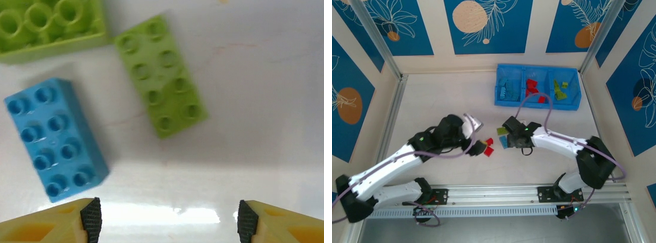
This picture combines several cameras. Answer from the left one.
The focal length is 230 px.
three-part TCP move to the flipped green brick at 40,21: Left 68 millimeters, up 67 millimeters and forward 63 millimeters.
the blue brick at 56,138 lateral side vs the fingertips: Left.
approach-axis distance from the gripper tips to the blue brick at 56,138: 40 millimeters.
